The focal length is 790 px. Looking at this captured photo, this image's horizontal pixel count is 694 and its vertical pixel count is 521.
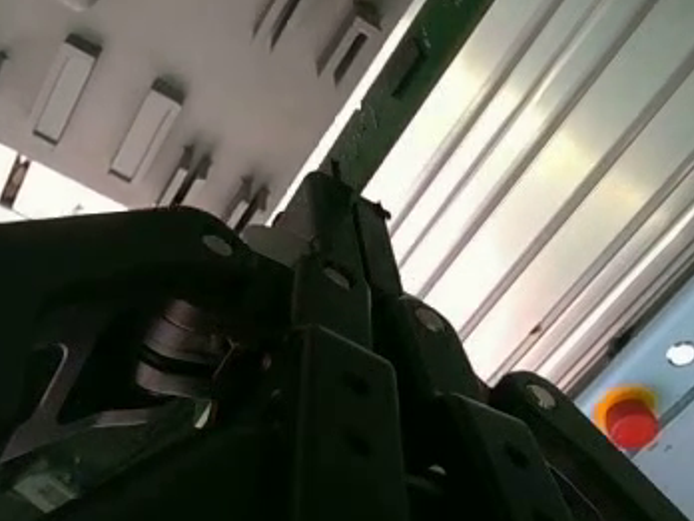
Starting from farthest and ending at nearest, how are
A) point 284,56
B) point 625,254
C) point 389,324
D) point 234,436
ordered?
point 625,254 → point 284,56 → point 389,324 → point 234,436

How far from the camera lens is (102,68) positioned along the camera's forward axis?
15.47 inches

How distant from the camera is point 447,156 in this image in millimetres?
437

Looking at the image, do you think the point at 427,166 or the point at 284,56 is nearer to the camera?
the point at 284,56

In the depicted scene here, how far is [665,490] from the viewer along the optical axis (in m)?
0.530

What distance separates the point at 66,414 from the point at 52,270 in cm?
2.3

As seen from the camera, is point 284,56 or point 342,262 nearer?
point 342,262

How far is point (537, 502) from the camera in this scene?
90mm

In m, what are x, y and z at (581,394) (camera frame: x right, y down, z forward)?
(0.142, 0.082, 0.493)

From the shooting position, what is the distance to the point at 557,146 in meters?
0.437

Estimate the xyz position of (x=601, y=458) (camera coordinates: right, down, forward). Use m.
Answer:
(0.037, 0.029, 0.118)

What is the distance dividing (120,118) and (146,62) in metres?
0.034

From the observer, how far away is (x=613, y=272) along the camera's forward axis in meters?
0.480

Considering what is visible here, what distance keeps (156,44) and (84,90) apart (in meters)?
0.045

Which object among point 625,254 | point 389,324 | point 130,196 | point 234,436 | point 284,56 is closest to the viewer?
point 234,436

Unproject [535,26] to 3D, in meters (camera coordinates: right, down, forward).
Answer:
(0.093, -0.116, 0.403)

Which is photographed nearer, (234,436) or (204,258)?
(234,436)

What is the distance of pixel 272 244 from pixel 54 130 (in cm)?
30.4

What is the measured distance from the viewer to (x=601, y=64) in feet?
1.361

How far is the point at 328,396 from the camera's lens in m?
0.090

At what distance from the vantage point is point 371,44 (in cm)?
37.4

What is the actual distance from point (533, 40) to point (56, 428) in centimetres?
36.0

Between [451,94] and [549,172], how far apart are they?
0.239ft
